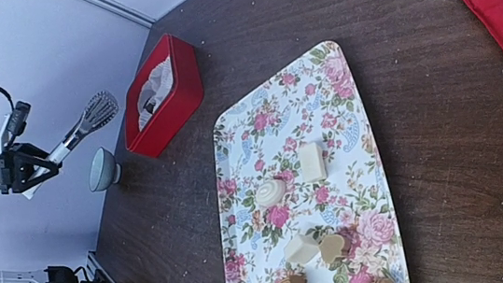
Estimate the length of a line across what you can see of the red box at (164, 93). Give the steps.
True size ~ 22.4 cm
Opposite edges: (128, 148), (194, 50)
Size in the image = sqrt((194 - 128)**2 + (148 - 50)**2) = 118 px
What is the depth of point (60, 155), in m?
0.464
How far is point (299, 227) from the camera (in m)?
0.314
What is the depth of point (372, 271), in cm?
24.5
